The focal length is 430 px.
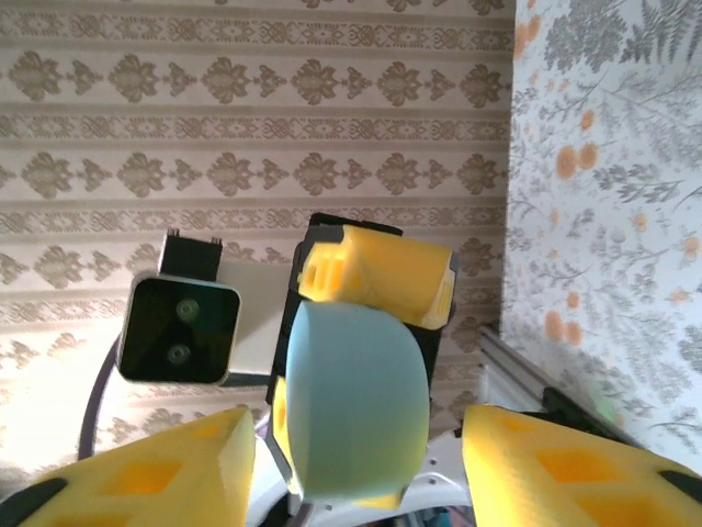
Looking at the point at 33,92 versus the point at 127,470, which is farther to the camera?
the point at 33,92

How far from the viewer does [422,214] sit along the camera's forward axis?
72.6cm

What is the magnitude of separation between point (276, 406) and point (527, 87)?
589mm

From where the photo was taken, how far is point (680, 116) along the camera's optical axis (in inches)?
13.81

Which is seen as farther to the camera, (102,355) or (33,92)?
(102,355)

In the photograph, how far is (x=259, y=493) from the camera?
40.0 centimetres

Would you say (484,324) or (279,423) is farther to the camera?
(484,324)

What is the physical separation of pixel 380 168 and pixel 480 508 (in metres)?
0.65

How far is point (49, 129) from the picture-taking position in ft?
2.08

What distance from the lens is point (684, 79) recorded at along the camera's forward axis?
0.35 metres

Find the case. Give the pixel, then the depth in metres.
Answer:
[351,405], 0.089 metres

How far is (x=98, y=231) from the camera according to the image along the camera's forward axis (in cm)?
66.6

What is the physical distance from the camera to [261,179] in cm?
68.5

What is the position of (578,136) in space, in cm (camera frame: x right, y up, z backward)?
(25.5, 14.4, -48.3)

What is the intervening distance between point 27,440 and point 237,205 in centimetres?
52.7

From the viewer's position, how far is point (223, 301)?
0.561 feet

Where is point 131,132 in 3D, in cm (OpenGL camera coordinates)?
(-34.1, 20.0, -64.9)

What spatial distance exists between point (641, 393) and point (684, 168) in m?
0.21
